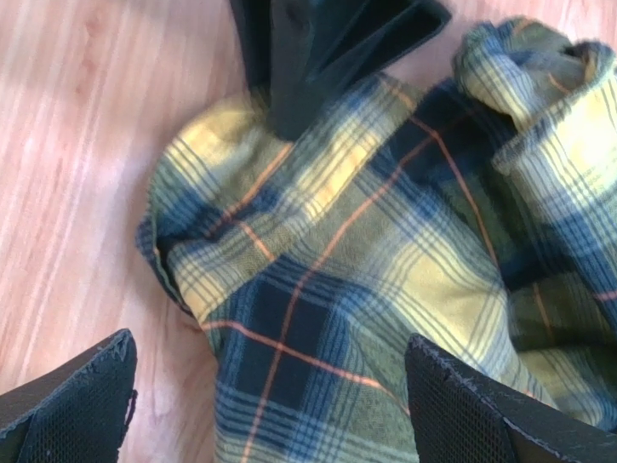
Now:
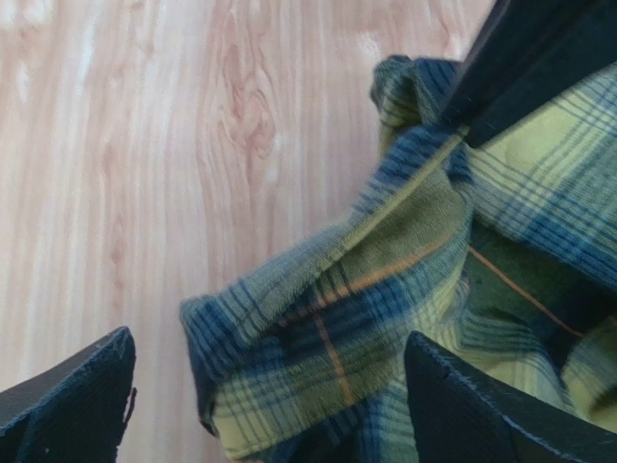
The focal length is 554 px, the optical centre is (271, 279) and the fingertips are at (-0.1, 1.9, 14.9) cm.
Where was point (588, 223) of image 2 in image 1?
[608, 233]
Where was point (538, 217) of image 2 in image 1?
[576, 214]
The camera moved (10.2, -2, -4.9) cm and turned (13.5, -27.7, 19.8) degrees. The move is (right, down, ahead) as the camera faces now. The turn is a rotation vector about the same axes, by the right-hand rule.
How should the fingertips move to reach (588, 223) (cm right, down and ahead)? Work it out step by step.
Match in image 1: (608, 233)
Lens distortion: small
Without the rotation = (608, 233) rotated by (-13.5, 27.7, -19.8) degrees = (1120, 134)
Shift in x = 1120 - 588 = 532 px
Pixels from centre = 1120 - 271 = 849 px
Depth = (focal length * move right - pixels from centre * move ahead) / shift = (554 * 10.2 - 849 * (-4.9)) / 532 = (5650.8 - (-4160.1)) / 532 = 9810.9 / 532 = 18.4 cm
Right of the camera = (x - centre x) * depth / focal length = (588 - 271) * 18.4 / 554 = 10.5 cm
Down from the camera = (y - centre y) * depth / focal length = (223 - 279) * 18.4 / 554 = -1.9 cm
From the fingertips = (right, down, depth) - fingertips = (10.5, -1.9, 18.4) - (-0.1, 1.9, 14.9) = (10.6, -3.8, 3.5) cm
Between the fingers? no
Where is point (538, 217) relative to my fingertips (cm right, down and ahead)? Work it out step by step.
Match in image 1: (576, 214)
Lens distortion: small
Without the rotation = (576, 214) rotated by (-13.5, 27.7, -19.8) degrees = (1030, 133)
Shift in x = 1030 - 538 = 492 px
Pixels from centre = 1030 - 271 = 759 px
Depth = (focal length * move right - pixels from centre * move ahead) / shift = (554 * 10.2 - 759 * (-4.9)) / 492 = (5650.8 - (-3719.1)) / 492 = 9369.9 / 492 = 19.0 cm
Right of the camera = (x - centre x) * depth / focal length = (538 - 271) * 19.0 / 554 = 9.2 cm
Down from the camera = (y - centre y) * depth / focal length = (217 - 279) * 19.0 / 554 = -2.1 cm
From the fingertips = (right, down, depth) - fingertips = (9.2, -2.1, 19.0) - (-0.1, 1.9, 14.9) = (9.3, -4.0, 4.1) cm
Between the fingers? no
